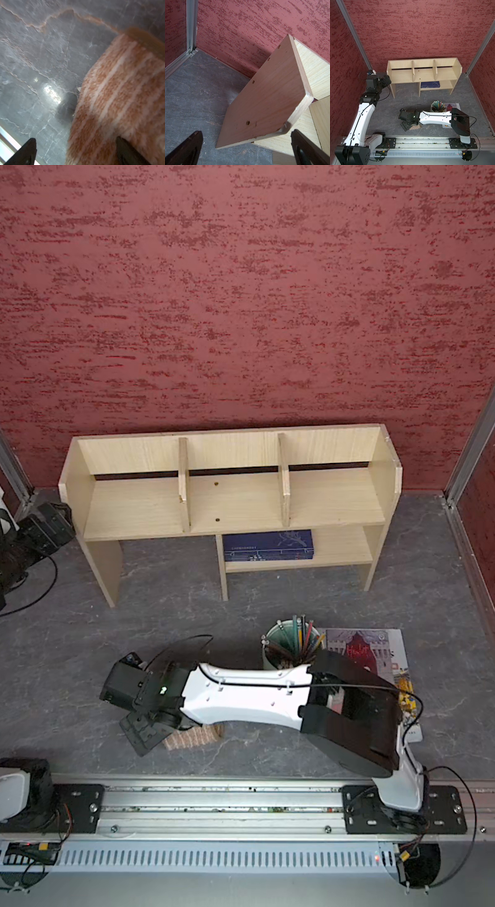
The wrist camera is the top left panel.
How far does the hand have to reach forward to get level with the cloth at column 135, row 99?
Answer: 0.012 m.
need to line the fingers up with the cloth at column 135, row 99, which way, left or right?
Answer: Right.
